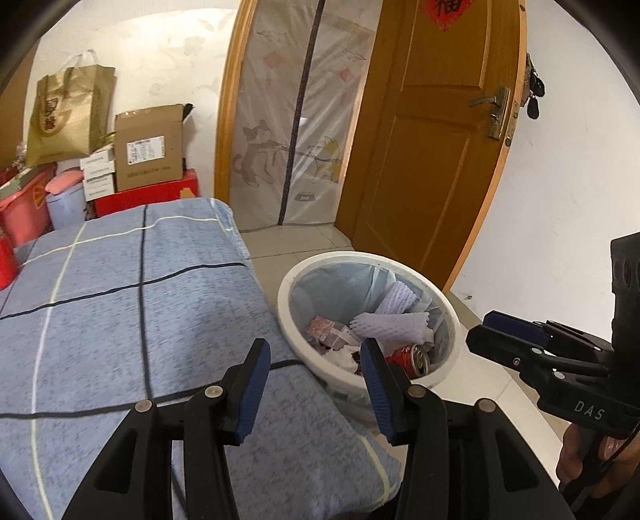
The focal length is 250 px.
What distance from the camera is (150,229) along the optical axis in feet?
1.142

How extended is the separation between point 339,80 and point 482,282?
1.314 metres

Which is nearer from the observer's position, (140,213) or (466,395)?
(140,213)

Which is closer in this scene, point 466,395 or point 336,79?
point 466,395

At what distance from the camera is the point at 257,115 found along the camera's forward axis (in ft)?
3.346

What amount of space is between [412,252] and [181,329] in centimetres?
88.8

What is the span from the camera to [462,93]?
530 millimetres

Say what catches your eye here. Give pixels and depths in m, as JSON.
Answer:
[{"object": "crumpled white tissue", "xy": [340, 353], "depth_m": 0.315}, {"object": "white bin", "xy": [297, 281], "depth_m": 0.322}, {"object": "wooden door", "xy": [432, 159], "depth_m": 0.757}, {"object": "red can", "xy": [412, 358], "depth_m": 0.262}, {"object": "blue checked cloth", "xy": [119, 300], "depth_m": 0.221}, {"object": "red-and-white packet", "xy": [324, 327], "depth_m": 0.352}]

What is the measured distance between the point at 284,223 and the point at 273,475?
1.503 m

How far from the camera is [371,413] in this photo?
22.1 centimetres

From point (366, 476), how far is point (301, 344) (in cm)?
13.7

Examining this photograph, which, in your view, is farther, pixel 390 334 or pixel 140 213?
pixel 140 213

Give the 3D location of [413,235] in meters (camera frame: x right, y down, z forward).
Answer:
(0.381, -0.178, 0.913)

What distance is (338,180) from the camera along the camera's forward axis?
58.95 inches

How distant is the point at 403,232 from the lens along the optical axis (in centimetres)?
98.0

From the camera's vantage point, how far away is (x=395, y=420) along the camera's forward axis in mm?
67

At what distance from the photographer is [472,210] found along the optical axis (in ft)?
1.988

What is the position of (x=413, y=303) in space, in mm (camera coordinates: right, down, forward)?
(153, 38, 371)
